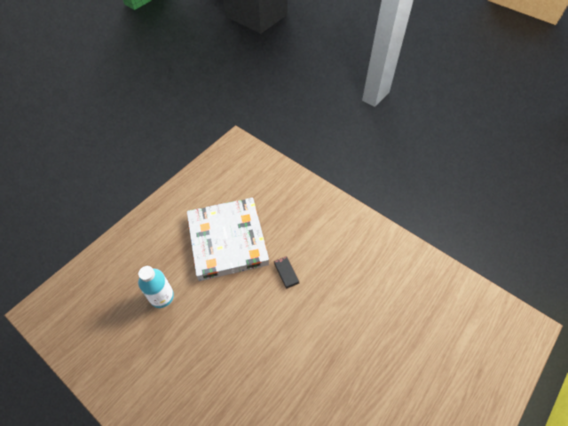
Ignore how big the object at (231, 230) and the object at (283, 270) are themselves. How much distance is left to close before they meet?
1.3 centimeters
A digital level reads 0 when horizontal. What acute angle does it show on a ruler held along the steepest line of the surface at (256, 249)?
0 deg
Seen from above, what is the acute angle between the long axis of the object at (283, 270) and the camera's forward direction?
23 deg
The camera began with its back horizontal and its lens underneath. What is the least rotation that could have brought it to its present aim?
34 deg
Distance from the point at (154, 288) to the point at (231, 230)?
25.0 centimeters
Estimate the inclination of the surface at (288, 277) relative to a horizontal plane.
1 deg
